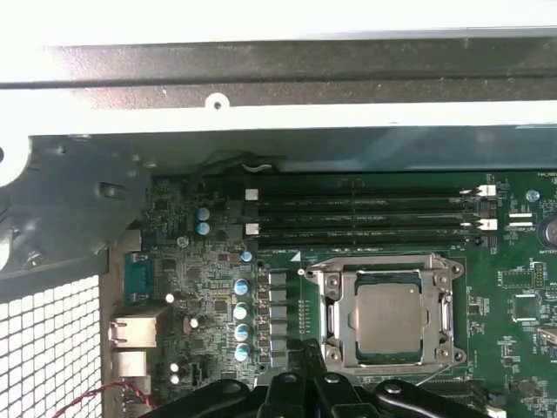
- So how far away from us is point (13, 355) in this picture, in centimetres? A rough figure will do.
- approx. 12 centimetres
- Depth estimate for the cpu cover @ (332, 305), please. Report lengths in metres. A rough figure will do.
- approx. 0.21 metres
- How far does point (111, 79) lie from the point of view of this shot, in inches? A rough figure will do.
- approx. 3 inches
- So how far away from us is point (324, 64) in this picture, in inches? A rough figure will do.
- approx. 3 inches
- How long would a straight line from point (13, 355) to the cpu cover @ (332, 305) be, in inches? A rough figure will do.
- approx. 6 inches
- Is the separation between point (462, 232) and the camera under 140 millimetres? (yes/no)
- no
